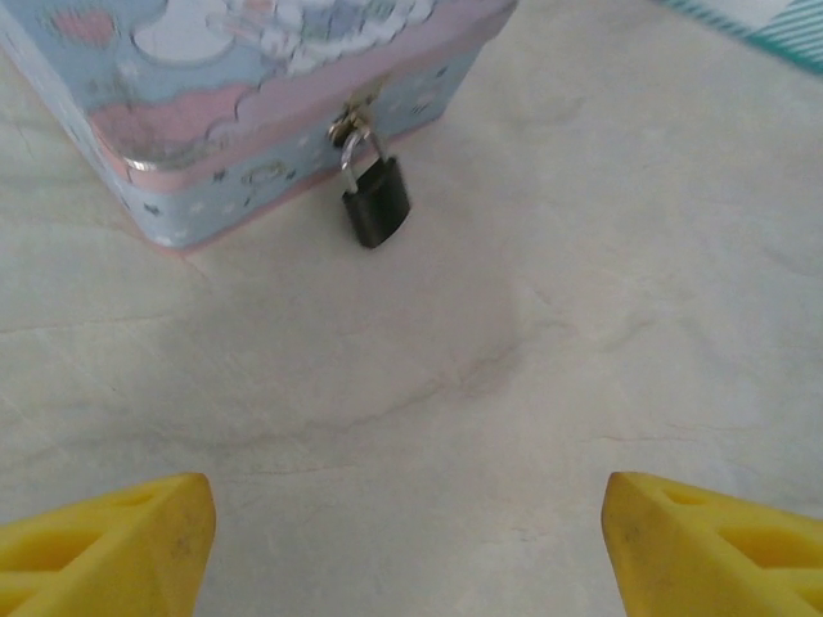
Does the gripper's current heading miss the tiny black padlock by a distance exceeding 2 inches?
no
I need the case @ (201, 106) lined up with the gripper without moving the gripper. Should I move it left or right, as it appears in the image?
right
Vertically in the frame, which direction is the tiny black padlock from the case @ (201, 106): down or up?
down
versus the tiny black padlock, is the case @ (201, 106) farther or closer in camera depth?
closer
